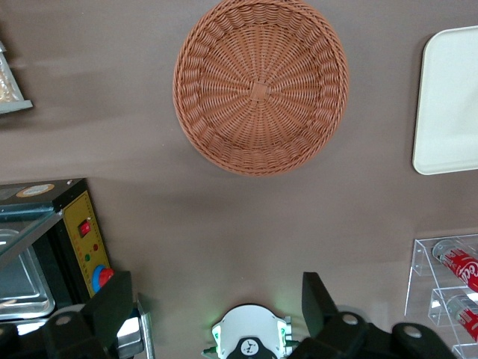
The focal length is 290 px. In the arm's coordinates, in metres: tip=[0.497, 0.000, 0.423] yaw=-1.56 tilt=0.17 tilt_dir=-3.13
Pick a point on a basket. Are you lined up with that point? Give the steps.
Basket: pixel (260, 85)
Where the gripper would land: (232, 139)
Error right in the picture ≈ 0.051 m
Error up in the picture ≈ 0.096 m
Picture right, in the arm's axes = (cos(yaw), sin(yaw)) = (cos(-1.56), sin(-1.56)) = (0.011, -1.000)
Picture up, in the arm's axes = (-sin(yaw), cos(yaw)) = (1.000, 0.011)
Move = error right * picture right + error up * picture up = 0.051 * (0.011, -1.000) + 0.096 * (1.000, 0.011) = (0.097, -0.050) m
Target = tip + move = (0.497, 0.000) + (0.097, -0.050) = (0.594, -0.050) m
Distance to move = sqrt(0.097^2 + (-0.050)^2) = 0.109 m
Lined up (within 0.02 m)? 0.109 >= 0.02, so no
